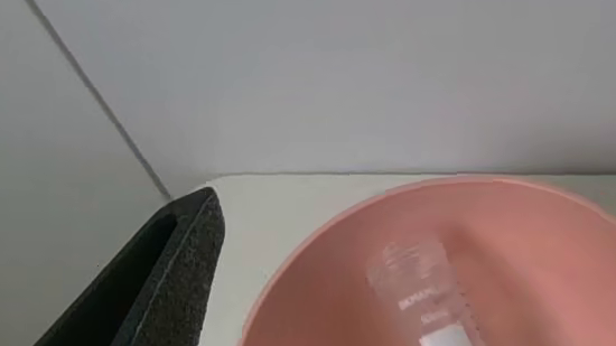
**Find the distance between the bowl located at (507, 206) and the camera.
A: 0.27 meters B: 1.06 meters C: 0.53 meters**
A

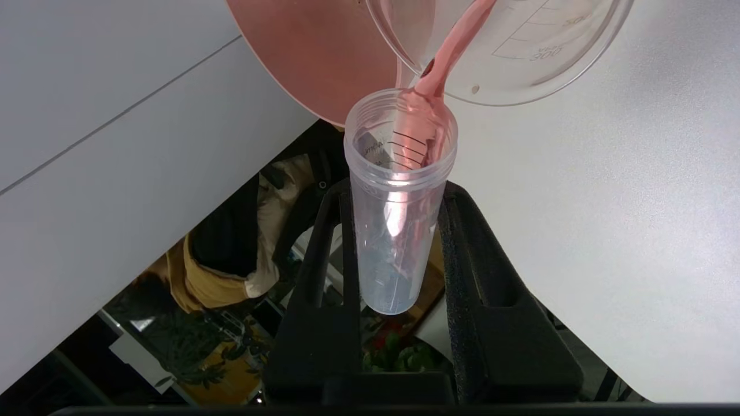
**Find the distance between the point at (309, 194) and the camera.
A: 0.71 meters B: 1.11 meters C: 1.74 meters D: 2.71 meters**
B

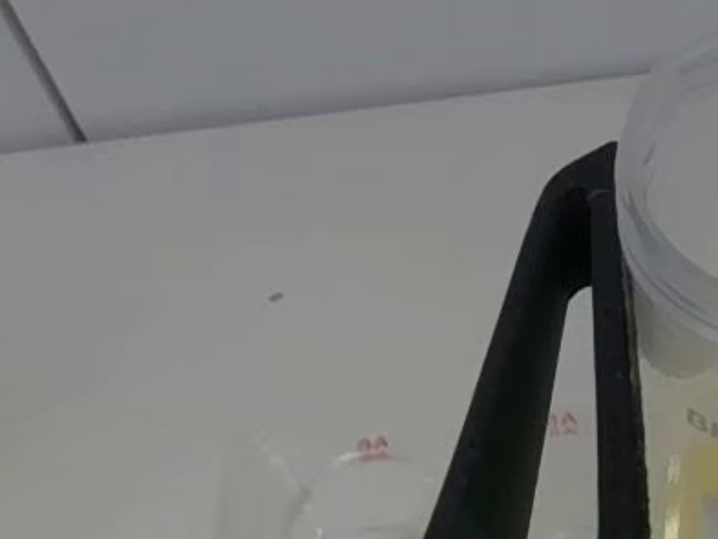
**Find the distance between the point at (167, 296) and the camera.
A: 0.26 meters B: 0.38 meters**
B

